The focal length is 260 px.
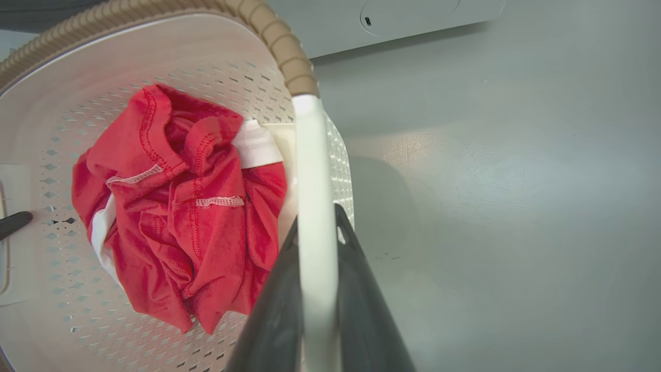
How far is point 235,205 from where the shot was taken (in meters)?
0.184

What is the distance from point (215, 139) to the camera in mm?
181

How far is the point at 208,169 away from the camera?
18.2cm
